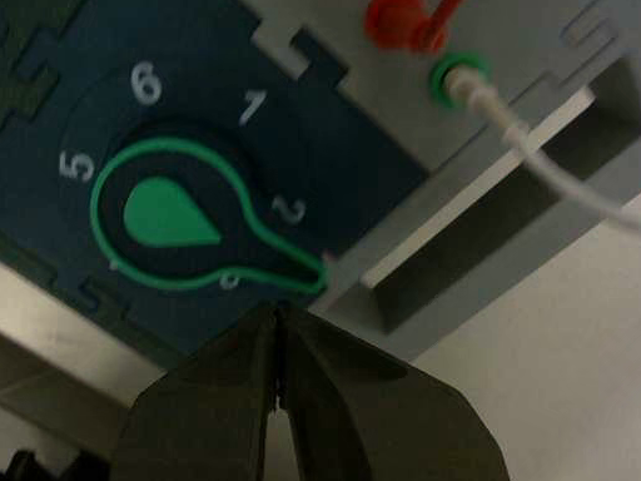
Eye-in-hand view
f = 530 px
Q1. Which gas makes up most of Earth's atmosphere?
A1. Nitrogen

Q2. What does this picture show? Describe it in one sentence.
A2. A close-up from a gripper's camera shows a dark dial panel with a green teardrop-shaped outline and white numbers, next to a grey panel with a red plug and a white cable in a green-ringed socket.

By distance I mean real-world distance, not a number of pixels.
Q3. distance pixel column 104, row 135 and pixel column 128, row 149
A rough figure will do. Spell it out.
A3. One inch

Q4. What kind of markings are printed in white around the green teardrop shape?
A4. Numbers

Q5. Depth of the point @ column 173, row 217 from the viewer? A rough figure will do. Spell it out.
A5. Five inches

